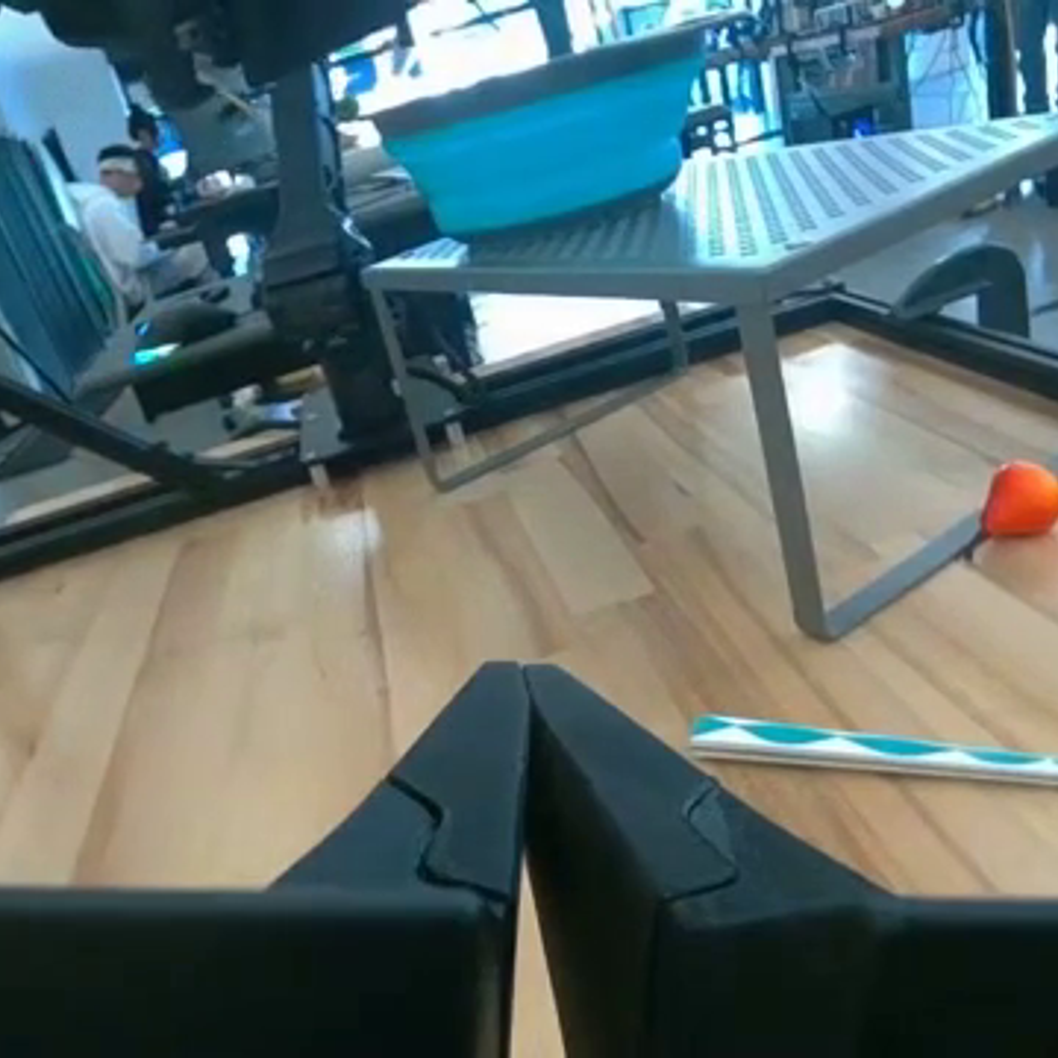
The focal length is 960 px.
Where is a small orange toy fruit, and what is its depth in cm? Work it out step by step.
Pixel: (1024, 509)
Opposite edges: (1024, 462), (1024, 536)
Span in the image = 536 - 462 = 74 px
Physical span ~ 3.2 cm
Distance = focal length * physical span / span in the image = 960 * 3.2 / 74 = 41.5 cm
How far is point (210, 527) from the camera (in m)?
0.71
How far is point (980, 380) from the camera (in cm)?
56.6
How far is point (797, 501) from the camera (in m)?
0.36
